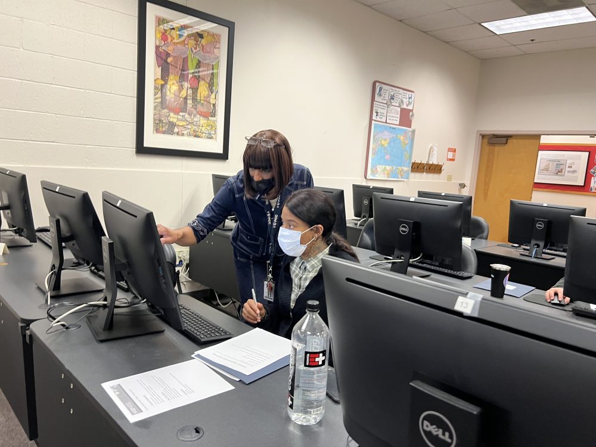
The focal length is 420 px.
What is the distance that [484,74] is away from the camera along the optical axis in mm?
6414

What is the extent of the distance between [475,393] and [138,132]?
2.94 meters

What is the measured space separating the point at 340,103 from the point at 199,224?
2.89 metres

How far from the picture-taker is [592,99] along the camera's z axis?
546cm

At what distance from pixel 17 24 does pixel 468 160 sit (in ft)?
19.8

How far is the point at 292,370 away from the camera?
948mm

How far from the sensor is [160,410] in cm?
97

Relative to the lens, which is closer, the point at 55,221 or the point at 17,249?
the point at 55,221

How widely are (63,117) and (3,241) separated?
2.80 ft

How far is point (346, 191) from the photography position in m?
4.71

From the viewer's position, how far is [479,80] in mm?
6473

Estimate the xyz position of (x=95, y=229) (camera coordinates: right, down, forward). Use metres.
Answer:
(-0.75, 0.02, 1.56)

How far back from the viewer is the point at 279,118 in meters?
3.95

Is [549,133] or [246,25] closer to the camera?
[246,25]

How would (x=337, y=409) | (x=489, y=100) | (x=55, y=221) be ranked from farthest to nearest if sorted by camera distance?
(x=489, y=100) → (x=55, y=221) → (x=337, y=409)

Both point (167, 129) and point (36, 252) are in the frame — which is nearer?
point (36, 252)

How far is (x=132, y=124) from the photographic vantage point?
300 cm

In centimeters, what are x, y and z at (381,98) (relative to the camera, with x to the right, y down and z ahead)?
(98, -147, 493)

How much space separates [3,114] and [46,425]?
1.96 meters

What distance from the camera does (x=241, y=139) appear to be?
12.1ft

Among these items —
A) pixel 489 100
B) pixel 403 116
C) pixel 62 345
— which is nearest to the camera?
pixel 62 345

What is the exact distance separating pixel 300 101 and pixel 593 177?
472cm

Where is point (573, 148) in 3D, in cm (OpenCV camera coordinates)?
(417, -113, 637)
